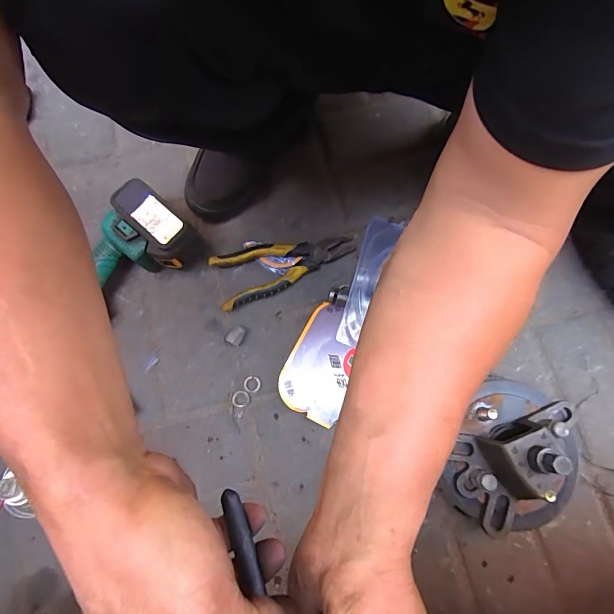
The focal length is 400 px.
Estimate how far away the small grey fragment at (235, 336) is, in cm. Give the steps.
Edge pixels: (241, 326), (230, 345)
Actual size parallel to the image plane ~ 2.9 cm
Size in pixels = sqrt((241 - 230)**2 + (345 - 326)**2) = 22 px
Depth = focal length * actual size / size in pixels = 400 * 2.9 / 22 = 52.7 cm
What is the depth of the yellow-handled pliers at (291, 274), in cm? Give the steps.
Edge pixels: (222, 308), (353, 237)
Actual size parallel to the image plane ~ 20.6 cm
Size in pixels = sqrt((353 - 222)**2 + (308 - 237)**2) = 149 px
Depth = focal length * actual size / size in pixels = 400 * 20.6 / 149 = 55.3 cm
